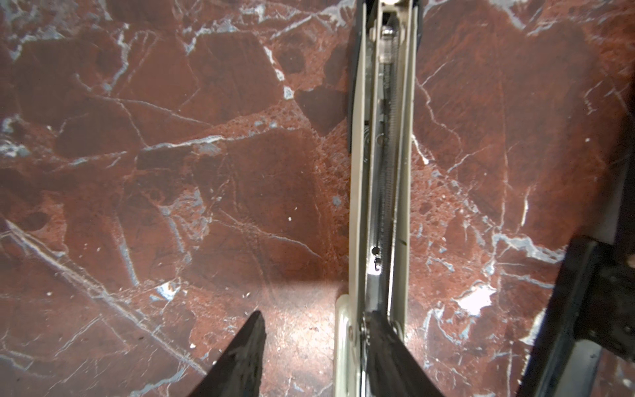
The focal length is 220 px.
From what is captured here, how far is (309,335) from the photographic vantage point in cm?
12.7

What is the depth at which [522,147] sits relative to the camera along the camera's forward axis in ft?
0.40

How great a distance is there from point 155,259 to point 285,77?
116mm

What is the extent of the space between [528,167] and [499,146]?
0.02 m

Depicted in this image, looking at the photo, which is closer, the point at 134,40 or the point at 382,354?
the point at 382,354

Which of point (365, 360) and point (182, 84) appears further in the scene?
point (182, 84)

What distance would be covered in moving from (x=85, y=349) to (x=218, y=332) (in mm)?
76

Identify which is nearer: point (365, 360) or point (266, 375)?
point (365, 360)

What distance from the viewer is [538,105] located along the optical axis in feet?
0.39

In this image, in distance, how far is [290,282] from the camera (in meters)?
0.12

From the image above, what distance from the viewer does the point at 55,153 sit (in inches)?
4.67

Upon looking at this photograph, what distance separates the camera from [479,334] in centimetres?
12.8

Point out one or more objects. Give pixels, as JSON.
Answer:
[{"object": "cream stapler", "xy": [378, 189]}]

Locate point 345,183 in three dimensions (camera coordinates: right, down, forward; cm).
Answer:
(1.6, -0.7, 12.1)

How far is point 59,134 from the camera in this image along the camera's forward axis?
0.12 meters

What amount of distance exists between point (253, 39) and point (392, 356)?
0.14 metres

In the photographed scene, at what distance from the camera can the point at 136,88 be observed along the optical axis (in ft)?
0.38

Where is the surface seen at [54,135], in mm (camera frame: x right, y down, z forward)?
(-139, -31, 118)
